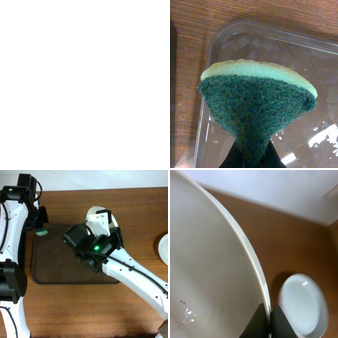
Operator: the camera and the plate at pixel (173, 260) less than 7 cm apart? (yes/no)
Robot: no
Operator: the depth at the spot at pixel (309, 290) (cm)? Round it. Number only.
Robot: 49
Operator: Is the spot at pixel (281, 252) nearer than 100 cm to the camera or not? (yes/no)
Robot: yes
Operator: How far off is the spot at pixel (334, 303) from whoever took this picture (cm)? Round it. Number only.
Robot: 55
Operator: From the plate at pixel (173, 260), how far is the spot at pixel (323, 179) (cm)? Round it. Number only.
Robot: 56
